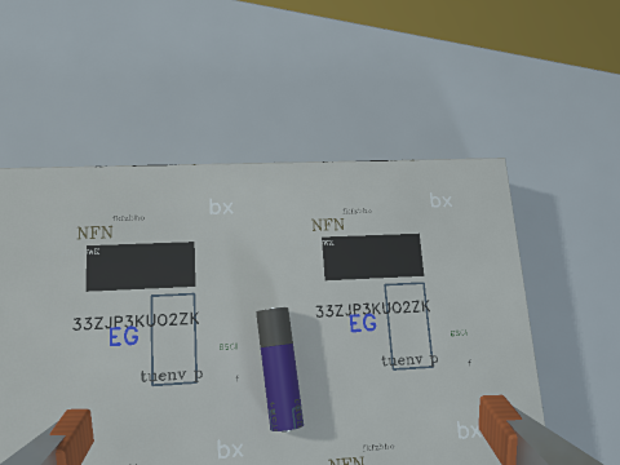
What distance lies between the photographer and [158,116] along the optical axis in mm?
289

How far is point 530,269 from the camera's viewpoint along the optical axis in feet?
0.996

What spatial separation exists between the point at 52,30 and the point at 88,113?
0.052 m

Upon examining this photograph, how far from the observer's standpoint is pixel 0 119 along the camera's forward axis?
0.275m

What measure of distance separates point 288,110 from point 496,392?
0.176 metres

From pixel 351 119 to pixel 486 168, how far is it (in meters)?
0.077

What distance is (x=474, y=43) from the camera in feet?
4.735

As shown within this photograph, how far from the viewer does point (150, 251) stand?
0.244 meters

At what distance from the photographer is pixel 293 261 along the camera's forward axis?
0.830 ft

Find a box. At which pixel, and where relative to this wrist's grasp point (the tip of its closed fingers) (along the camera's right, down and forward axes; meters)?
(226, 246), offset (-0.032, -0.039, 0.117)

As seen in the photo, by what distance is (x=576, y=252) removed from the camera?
31.0 cm

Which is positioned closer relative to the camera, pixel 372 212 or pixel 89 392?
pixel 89 392

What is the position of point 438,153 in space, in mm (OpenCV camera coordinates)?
(71, -44, 310)

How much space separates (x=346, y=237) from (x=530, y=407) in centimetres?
11.4

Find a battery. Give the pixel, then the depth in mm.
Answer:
(279, 370), 228 mm

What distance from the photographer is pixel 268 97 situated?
0.301m

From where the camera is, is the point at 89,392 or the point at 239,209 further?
the point at 239,209

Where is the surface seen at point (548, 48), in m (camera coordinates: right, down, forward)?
(0.622, -0.482, 1.474)
